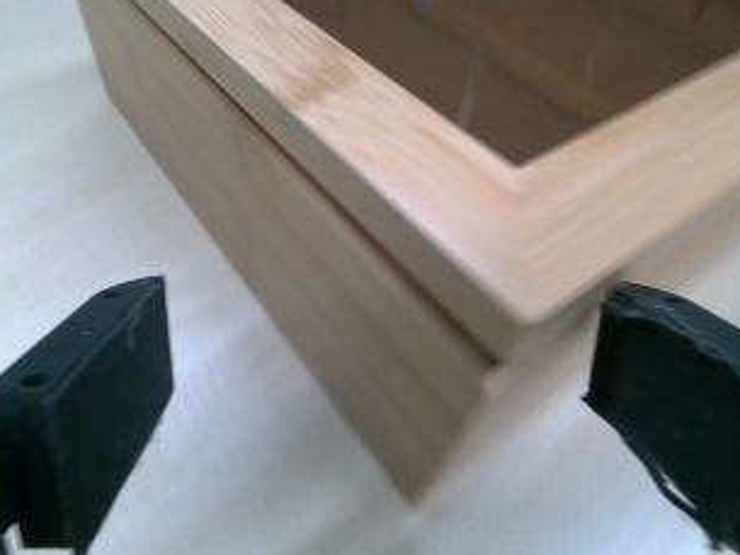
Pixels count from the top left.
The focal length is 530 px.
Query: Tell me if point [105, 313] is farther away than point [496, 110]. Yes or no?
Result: No
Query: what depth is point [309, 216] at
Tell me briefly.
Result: The scene depth at point [309, 216] is 4.1 in.
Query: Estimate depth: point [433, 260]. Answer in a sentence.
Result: From the look of it, point [433, 260] is 3.5 in from the camera.
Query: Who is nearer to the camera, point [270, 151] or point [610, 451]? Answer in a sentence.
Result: Comparing point [270, 151] with point [610, 451], the nearer to the camera is point [270, 151].
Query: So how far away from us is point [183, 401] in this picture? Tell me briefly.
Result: The z-distance from the camera to point [183, 401] is 6.2 in.
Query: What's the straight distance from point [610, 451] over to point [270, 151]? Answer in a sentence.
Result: The vector from point [610, 451] to point [270, 151] has a length of 5.2 in.
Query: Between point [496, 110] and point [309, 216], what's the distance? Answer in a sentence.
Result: The vector from point [496, 110] to point [309, 216] has a length of 7.1 in.
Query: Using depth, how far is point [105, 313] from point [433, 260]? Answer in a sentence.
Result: Measured in 3D, the distance from point [105, 313] to point [433, 260] is 2.1 in.
